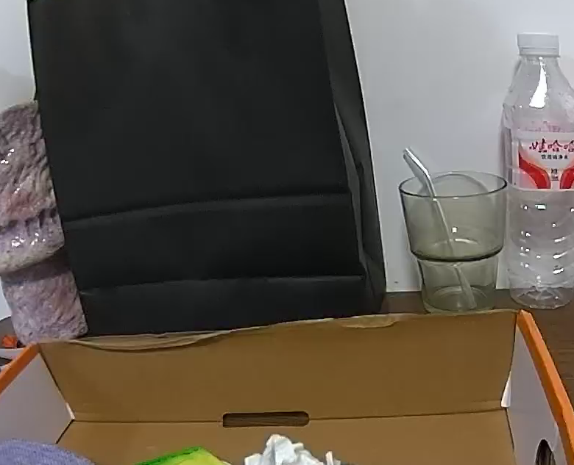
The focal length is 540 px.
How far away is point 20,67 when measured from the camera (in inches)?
21.56

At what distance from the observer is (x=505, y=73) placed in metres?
0.427

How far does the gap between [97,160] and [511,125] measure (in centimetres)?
32.6

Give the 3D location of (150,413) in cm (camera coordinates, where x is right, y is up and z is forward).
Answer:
(-9.8, -12.4, 36.4)

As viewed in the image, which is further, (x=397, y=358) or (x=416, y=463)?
(x=397, y=358)

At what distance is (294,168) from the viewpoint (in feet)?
1.250

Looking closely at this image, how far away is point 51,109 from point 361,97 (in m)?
0.258

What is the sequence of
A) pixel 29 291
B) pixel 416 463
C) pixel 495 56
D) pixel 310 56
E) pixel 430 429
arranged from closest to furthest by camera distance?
pixel 416 463
pixel 430 429
pixel 310 56
pixel 495 56
pixel 29 291

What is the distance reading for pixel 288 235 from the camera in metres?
0.400

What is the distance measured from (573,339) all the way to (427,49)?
0.266 meters

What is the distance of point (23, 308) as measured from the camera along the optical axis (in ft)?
1.672

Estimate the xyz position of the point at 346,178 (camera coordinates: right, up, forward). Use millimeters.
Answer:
(40, 37, 368)

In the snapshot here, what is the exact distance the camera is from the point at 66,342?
14.08 inches

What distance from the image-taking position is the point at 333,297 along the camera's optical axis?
1.325ft

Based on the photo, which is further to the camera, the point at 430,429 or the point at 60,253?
the point at 60,253

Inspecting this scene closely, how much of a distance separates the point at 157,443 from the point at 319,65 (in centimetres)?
27.2

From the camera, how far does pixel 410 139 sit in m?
0.470

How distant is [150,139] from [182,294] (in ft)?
0.422

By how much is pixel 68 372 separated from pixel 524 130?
1.254 ft

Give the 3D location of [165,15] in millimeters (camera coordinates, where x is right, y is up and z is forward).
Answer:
(-90, 167, 384)

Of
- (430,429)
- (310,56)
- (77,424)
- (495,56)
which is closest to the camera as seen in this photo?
(430,429)

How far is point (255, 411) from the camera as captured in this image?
34.6cm

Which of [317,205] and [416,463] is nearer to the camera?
[416,463]
